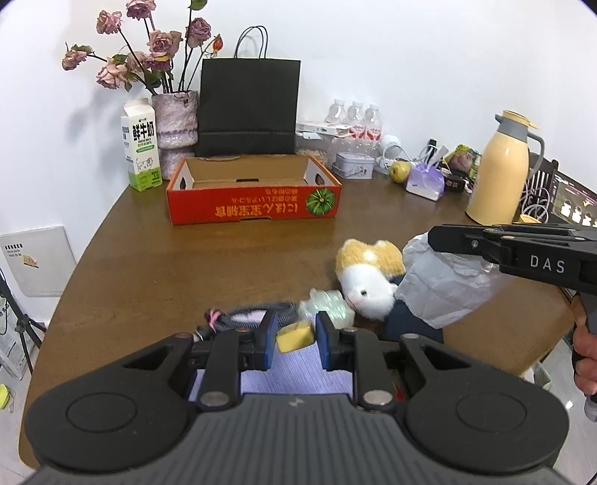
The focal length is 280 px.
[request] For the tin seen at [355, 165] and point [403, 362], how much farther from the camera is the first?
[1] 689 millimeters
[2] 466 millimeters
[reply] [1] 689 millimeters
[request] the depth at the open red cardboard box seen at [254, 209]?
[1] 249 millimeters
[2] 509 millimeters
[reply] [2] 509 millimeters
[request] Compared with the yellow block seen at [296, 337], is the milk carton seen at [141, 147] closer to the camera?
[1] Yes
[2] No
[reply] [2] No
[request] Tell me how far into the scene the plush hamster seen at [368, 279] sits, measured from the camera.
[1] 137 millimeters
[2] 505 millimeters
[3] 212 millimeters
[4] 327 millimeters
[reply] [4] 327 millimeters
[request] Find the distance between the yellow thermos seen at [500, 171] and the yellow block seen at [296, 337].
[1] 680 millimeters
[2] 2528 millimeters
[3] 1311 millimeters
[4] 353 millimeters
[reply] [1] 680 millimeters
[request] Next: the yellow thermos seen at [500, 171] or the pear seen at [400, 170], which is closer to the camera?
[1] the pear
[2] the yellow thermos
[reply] [2] the yellow thermos
